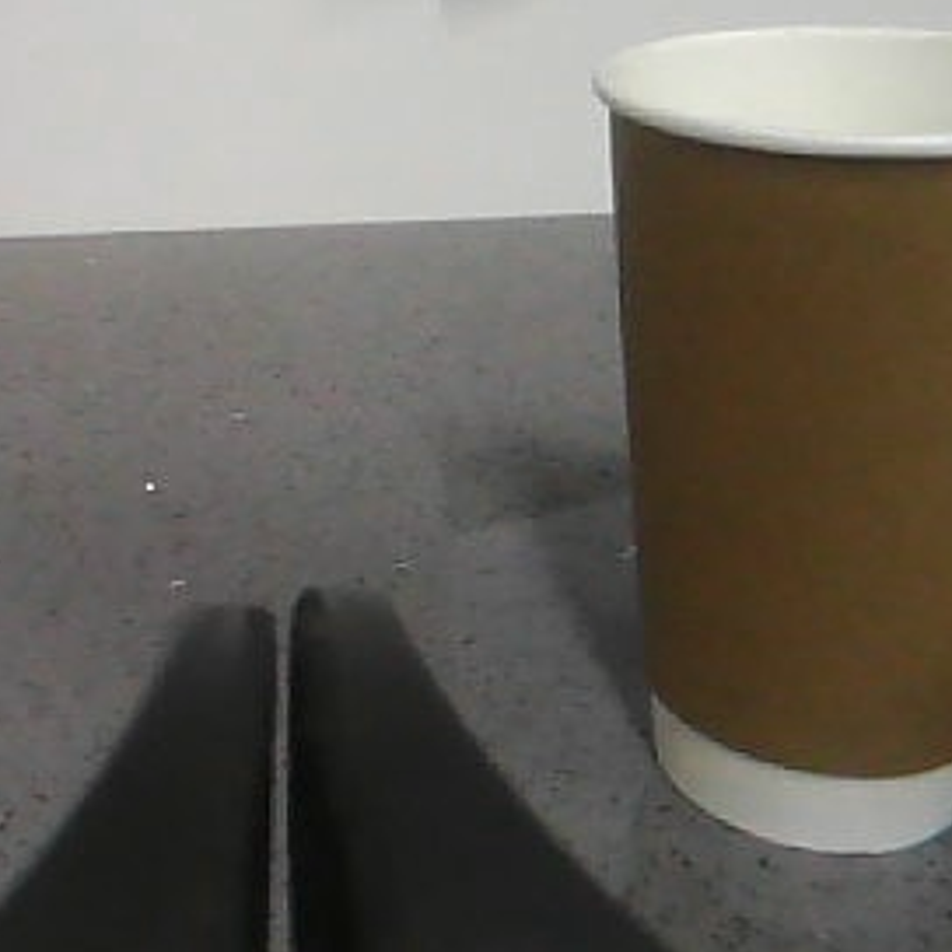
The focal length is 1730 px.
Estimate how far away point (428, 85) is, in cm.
63.9
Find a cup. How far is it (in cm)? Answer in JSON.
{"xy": [862, 211], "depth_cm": 25.7}
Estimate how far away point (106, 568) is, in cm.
37.6
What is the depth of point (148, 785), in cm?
8.9
